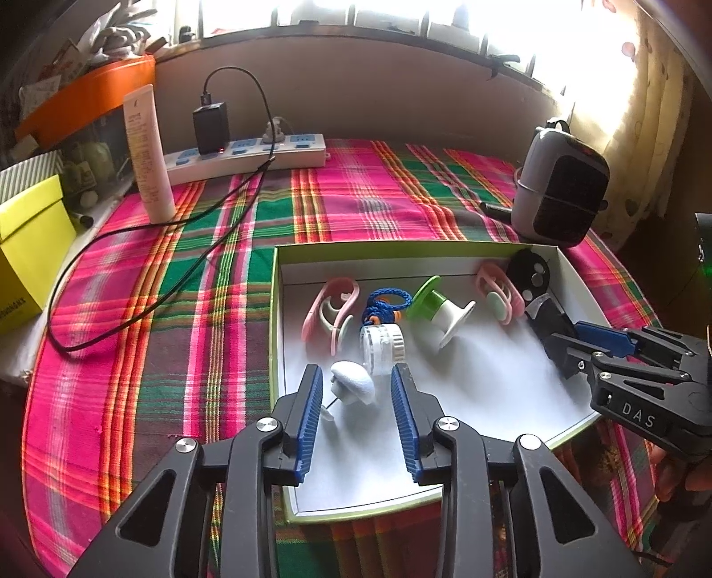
Input: Is the green-and-white spool at <438, 307> nearer the camera than the white round cap at <381, 343>, or is it the reverse?
Output: white round cap
Input: I'm curious how wide the white round cap at <381, 343> is. Measure in centimeters. No need to be exact. Just the number.
Output: 2
Input: What depth does the camera see the power strip at <249, 156> at in centimeters? No need to be exact. Just the number.
Output: 29
